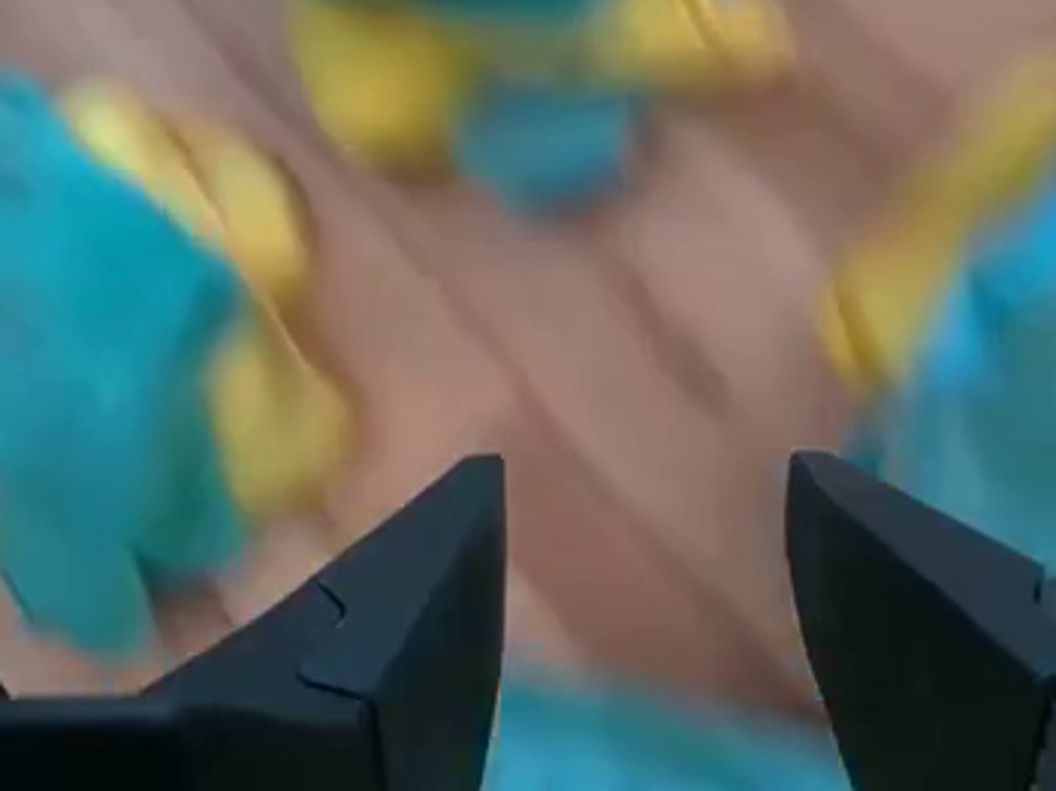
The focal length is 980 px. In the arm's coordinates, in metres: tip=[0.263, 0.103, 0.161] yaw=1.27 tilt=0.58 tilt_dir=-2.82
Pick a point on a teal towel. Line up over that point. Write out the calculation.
Teal towel: pixel (641, 783)
Spot straight below the gripper: (831, 456)
Gap right in the image ≈ -0.047 m
Gap up in the image ≈ -0.083 m
Image right, in the arm's axes = (cos(yaw), sin(yaw)) = (cos(1.27), sin(1.27)) = (0.296, 0.955)
Image up, in the arm's axes = (-sin(yaw), cos(yaw)) = (-0.955, 0.296)
Move = gap right × image right + gap up × image up = -0.047 × (0.296, 0.955) + (-0.083) × (-0.955, 0.296) = (0.065, -0.069) m
Target = tip + move = (0.263, 0.103) + (0.065, -0.069) = (0.328, 0.034) m
Length of the move = √(0.065² + (-0.069)²) = 0.095 m
Lined up before the move (within 0.02 m)? 0.095 ≥ 0.02, so no
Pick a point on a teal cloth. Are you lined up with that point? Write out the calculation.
Teal cloth: pixel (70, 300)
Spot straight below the gripper: (831, 456)
Gap right in the image ≈ -0.213 m
Gap up in the image ≈ 0.046 m
Image right, in the arm's axes = (cos(yaw), sin(yaw)) = (cos(1.27), sin(1.27)) = (0.296, 0.955)
Image up, in the arm's axes = (-sin(yaw), cos(yaw)) = (-0.955, 0.296)
Move = gap right × image right + gap up × image up = -0.213 × (0.296, 0.955) + 0.046 × (-0.955, 0.296) = (-0.107, -0.190) m
Target = tip + move = (0.263, 0.103) + (-0.107, -0.190) = (0.156, -0.087) m
Length of the move = √((-0.107)² + (-0.190)²) = 0.218 m
Lined up (within 0.02 m)? 0.218 ≥ 0.02, so no
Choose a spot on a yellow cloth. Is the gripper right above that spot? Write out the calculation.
Yellow cloth: pixel (197, 170)
Spot straight below the gripper: (831, 456)
Gap right in the image ≈ -0.207 m
Gap up in the image ≈ 0.096 m
Image right, in the arm's axes = (cos(yaw), sin(yaw)) = (cos(1.27), sin(1.27)) = (0.296, 0.955)
Image up, in the arm's axes = (-sin(yaw), cos(yaw)) = (-0.955, 0.296)
Move = gap right × image right + gap up × image up = -0.207 × (0.296, 0.955) + 0.096 × (-0.955, 0.296) = (-0.153, -0.169) m
Target = tip + move = (0.263, 0.103) + (-0.153, -0.169) = (0.110, -0.066) m
Length of the move = √((-0.153)² + (-0.169)²) = 0.228 m
Lined up (within 0.02 m)? 0.228 ≥ 0.02, so no
